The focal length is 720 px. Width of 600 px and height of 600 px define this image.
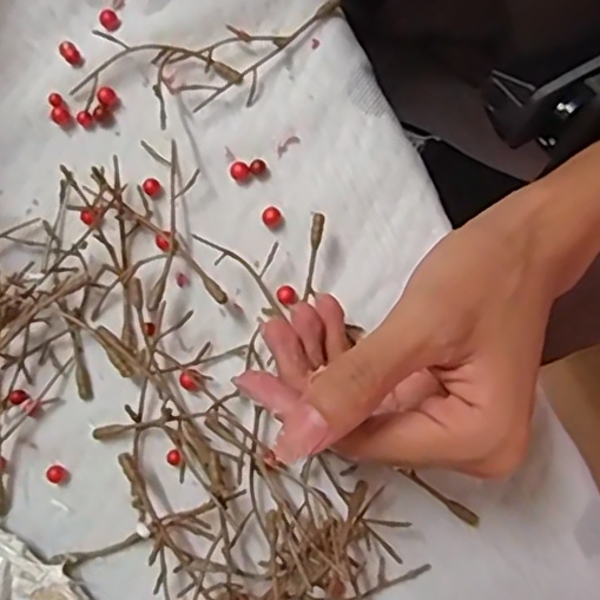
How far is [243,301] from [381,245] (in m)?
0.064

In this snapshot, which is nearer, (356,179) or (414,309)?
(414,309)

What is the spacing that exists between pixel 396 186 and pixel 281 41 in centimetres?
8.7

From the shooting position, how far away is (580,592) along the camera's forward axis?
0.275 meters

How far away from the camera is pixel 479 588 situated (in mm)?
279

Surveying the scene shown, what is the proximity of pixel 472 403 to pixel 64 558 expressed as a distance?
0.571 feet

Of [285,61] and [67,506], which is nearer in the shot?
[67,506]

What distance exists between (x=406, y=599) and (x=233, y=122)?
21.5 cm

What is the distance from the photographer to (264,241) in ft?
1.037

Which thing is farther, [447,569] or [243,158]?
[243,158]

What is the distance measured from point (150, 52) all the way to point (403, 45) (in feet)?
0.695

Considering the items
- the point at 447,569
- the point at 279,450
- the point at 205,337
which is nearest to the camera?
the point at 279,450

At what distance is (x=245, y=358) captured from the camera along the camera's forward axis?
0.304 meters

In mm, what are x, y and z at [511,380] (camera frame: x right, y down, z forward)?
(68, 26, 230)

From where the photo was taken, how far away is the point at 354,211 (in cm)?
31.4

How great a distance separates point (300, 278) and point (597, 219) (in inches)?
4.76

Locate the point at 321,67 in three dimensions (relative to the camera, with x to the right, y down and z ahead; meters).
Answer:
(0.010, -0.105, 0.327)

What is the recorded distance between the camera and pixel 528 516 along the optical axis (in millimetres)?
282

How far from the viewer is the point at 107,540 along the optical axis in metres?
0.293

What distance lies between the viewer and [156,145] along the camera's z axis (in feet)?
1.073

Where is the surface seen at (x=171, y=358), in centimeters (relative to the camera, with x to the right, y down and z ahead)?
(-5.4, 2.5, 30.7)

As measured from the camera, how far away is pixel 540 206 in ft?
0.865

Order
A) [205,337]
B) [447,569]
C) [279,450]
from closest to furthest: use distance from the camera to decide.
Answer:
1. [279,450]
2. [447,569]
3. [205,337]
